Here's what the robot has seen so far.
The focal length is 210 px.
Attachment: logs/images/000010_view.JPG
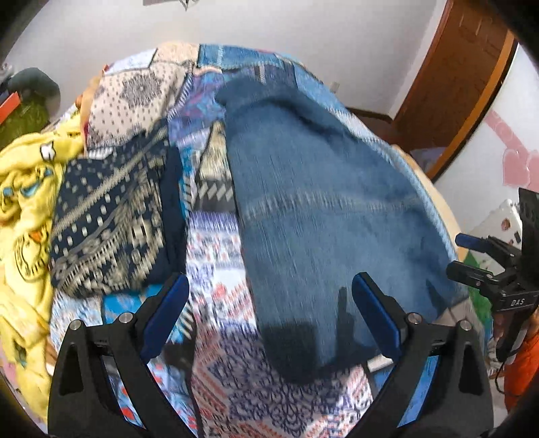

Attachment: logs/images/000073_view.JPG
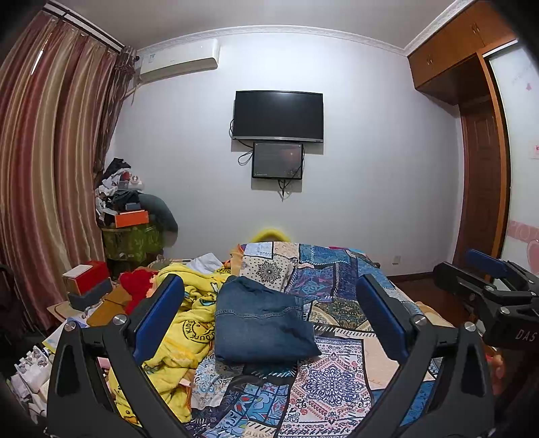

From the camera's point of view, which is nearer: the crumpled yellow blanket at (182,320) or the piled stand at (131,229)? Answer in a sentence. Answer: I'd say the crumpled yellow blanket.
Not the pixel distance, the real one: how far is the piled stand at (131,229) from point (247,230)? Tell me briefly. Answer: ~37.3 in
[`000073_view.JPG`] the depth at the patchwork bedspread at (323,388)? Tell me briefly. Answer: 11.9 in, roughly.
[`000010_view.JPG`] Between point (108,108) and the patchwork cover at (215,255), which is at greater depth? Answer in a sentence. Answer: Point (108,108) is further away.
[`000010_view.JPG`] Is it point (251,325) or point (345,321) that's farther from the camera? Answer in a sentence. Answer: That would be point (251,325).
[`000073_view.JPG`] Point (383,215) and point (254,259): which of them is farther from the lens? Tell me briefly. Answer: Point (383,215), I'd say.
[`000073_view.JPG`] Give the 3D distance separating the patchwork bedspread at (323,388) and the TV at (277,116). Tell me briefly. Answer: Looks like 64.8 in.
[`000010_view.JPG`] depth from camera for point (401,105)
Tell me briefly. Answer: Roughly 62.9 in from the viewpoint.
